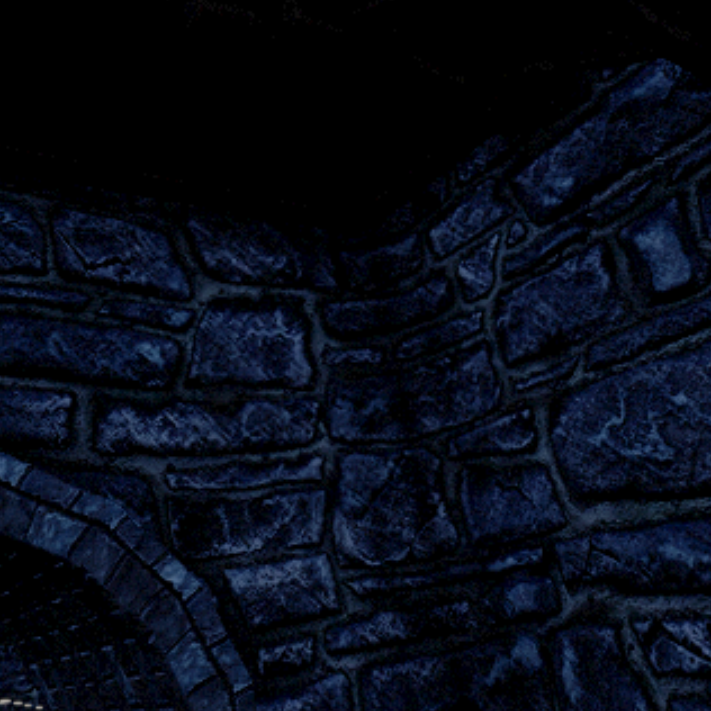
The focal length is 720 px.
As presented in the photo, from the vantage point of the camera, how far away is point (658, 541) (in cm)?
342

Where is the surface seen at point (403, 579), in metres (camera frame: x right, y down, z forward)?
(0.29, 1.26, 4.37)

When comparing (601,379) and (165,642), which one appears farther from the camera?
(601,379)

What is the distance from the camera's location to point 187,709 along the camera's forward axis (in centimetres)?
343

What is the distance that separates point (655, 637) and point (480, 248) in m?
2.22

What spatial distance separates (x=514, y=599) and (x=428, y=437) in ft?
3.37

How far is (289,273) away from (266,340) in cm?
53

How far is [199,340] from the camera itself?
4128mm

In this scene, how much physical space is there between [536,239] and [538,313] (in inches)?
16.7

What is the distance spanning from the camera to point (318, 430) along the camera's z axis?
4.41 meters

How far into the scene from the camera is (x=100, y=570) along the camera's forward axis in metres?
3.37

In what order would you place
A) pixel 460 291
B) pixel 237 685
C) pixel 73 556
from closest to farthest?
pixel 73 556 → pixel 237 685 → pixel 460 291

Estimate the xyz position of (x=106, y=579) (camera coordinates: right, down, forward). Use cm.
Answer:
(-109, 96, 338)

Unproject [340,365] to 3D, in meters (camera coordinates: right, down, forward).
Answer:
(-0.09, 0.04, 4.67)

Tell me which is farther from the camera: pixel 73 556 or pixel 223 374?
pixel 223 374

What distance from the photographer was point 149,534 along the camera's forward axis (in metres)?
3.57

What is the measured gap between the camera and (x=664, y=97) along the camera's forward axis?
337 cm

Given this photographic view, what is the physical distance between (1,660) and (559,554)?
12848 mm

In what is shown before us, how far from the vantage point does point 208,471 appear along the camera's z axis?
3.92 meters

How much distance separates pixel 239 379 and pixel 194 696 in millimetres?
1555

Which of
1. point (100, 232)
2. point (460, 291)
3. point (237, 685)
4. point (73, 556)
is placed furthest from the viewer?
point (460, 291)

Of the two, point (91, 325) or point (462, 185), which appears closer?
point (91, 325)

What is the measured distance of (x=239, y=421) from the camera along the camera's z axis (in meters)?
4.12
